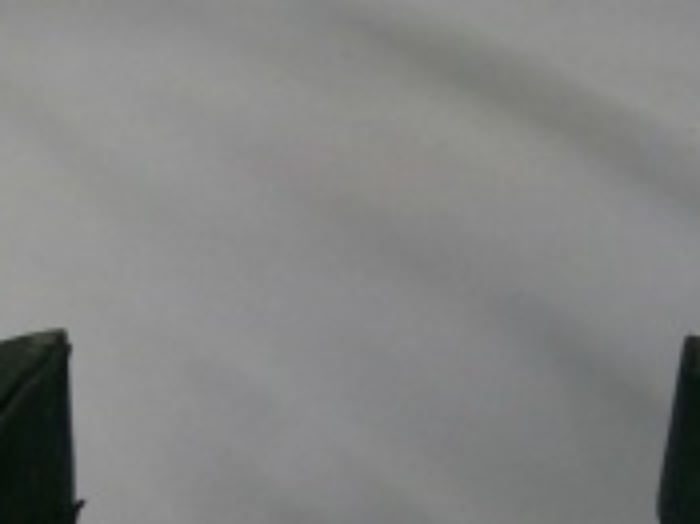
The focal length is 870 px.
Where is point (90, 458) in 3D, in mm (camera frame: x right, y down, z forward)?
(-46, 34, 148)

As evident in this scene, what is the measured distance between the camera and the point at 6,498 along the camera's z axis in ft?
0.25

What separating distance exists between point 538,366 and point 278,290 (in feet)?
0.16

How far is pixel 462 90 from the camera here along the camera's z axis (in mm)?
189

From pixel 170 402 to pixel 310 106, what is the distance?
72 mm

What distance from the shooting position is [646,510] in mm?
140

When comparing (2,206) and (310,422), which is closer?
(310,422)

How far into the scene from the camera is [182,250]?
0.17 m

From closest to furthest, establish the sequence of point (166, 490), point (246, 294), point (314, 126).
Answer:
1. point (166, 490)
2. point (246, 294)
3. point (314, 126)

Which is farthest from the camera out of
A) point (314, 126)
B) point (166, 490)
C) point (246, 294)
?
point (314, 126)

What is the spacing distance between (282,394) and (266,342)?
11 mm

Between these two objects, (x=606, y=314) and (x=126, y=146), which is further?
(x=126, y=146)

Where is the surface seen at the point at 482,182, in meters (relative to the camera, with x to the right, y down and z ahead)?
(0.026, -0.016, 0.176)

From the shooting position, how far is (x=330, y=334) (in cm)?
15.9

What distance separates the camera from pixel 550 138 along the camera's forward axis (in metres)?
0.18

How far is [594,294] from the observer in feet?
0.53

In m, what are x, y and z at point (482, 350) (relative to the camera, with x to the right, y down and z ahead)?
(0.023, 0.016, 0.156)

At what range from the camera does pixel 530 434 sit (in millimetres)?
148

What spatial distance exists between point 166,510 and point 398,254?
64 mm

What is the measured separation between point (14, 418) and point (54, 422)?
1.1 centimetres

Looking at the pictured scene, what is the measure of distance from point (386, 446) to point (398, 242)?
1.63 inches

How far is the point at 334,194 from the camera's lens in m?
0.18
